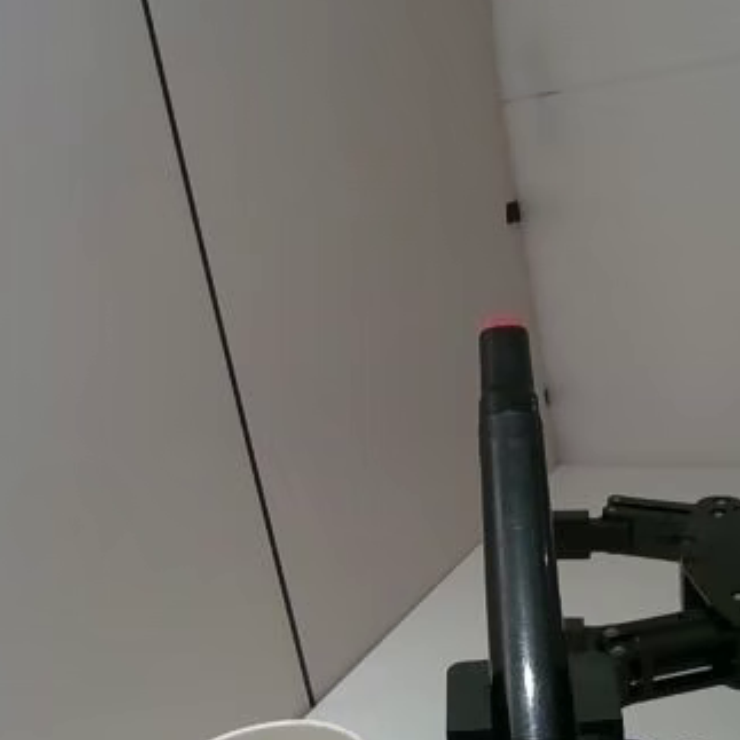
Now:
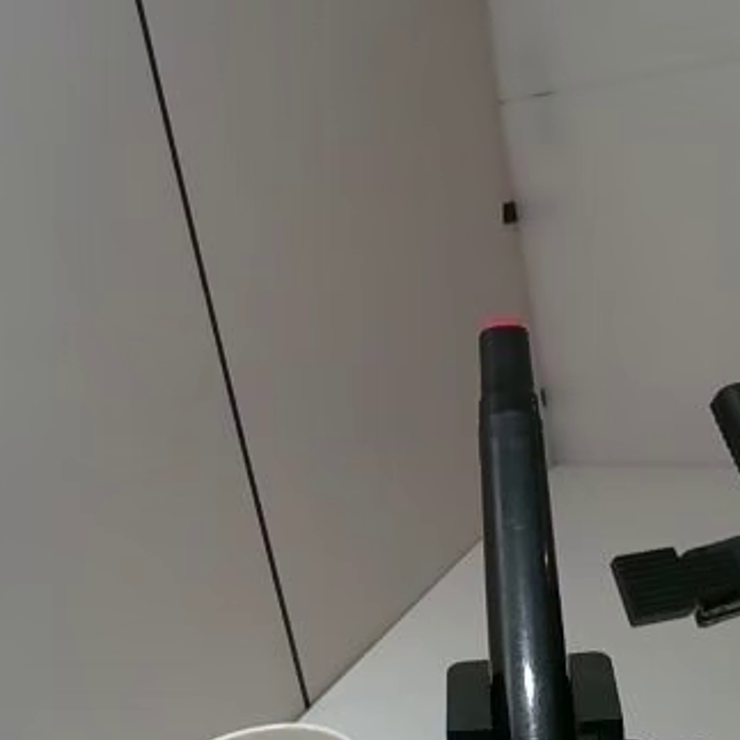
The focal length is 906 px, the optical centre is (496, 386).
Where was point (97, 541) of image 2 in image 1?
[103, 538]
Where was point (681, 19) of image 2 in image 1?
[684, 18]
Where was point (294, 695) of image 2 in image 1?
[298, 692]
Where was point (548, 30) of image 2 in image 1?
[551, 29]
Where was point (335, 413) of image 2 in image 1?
[339, 411]
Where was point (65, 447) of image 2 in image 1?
[71, 444]
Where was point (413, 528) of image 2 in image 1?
[417, 526]
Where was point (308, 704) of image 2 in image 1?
[313, 701]
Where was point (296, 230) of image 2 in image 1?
[301, 228]
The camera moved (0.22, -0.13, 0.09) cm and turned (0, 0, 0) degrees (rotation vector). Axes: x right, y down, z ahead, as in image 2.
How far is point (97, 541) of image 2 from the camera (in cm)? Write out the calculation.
Same point in image 1: (103, 538)
Lens distortion: small
Corrected for the turn = (103, 538) rotated by (0, 0, 0) degrees = (103, 538)
Disparity in x = 103 - 97 = 6 px, too small to triangulate
Depth by eye ≈ 41.6 cm
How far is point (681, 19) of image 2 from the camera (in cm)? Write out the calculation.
Same point in image 1: (684, 18)
Lens distortion: small
Corrected for the turn = (684, 18) rotated by (0, 0, 0) degrees = (684, 18)
Disparity in x = 684 - 681 = 3 px, too small to triangulate
Depth by eye ≈ 69.7 cm
